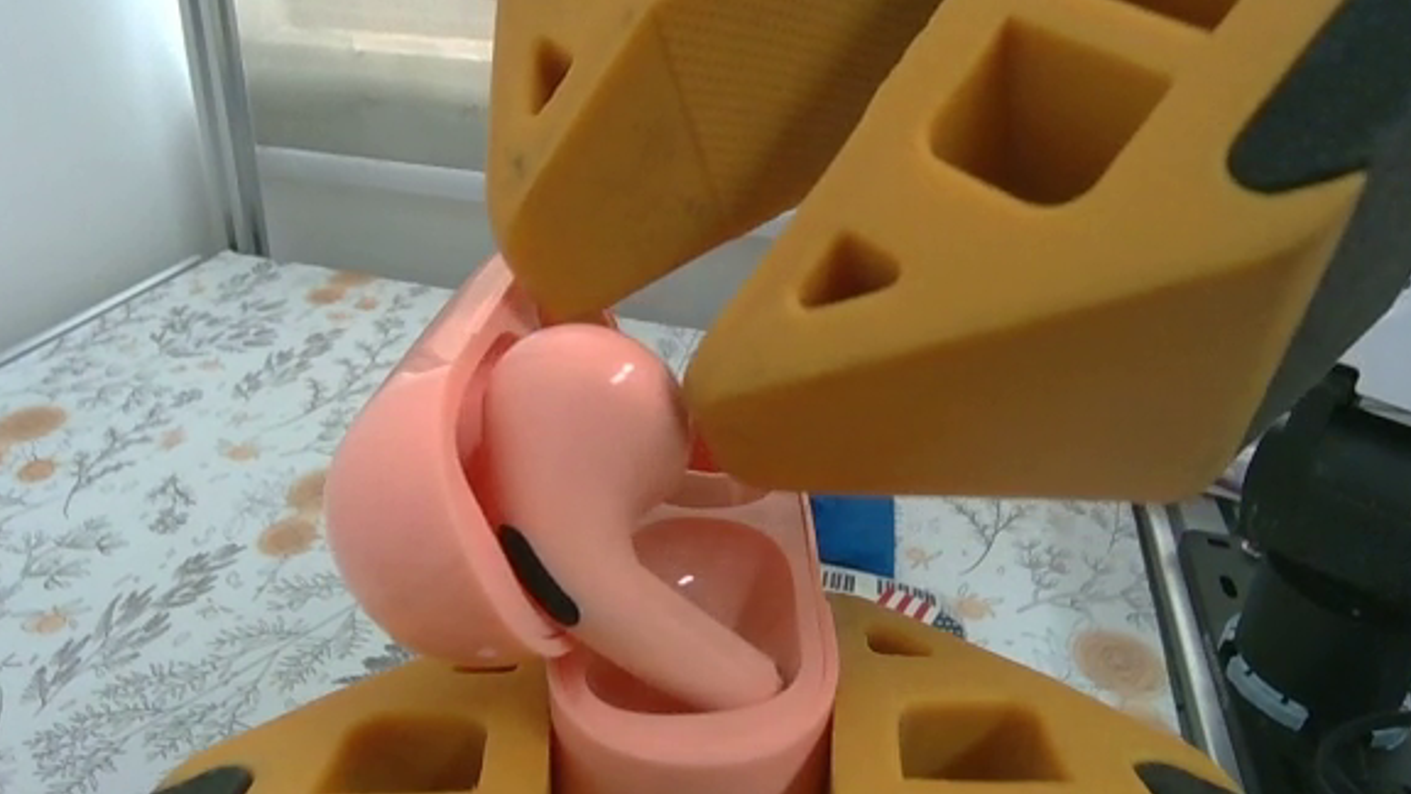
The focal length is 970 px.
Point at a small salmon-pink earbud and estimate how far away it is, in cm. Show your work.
Position in the image: (584, 410)
Edge pixels: (541, 331), (670, 693)
Apparent size = sqrt((670 - 541)^2 + (693 - 331)^2) = 384 px
Real size ≈ 2.6 cm
Distance from the camera = focal length * real size / apparent size = 970 * 2.6 / 384 = 6.6 cm
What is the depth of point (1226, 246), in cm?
4.9
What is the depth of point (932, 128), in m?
0.060
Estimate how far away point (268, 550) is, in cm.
47.8
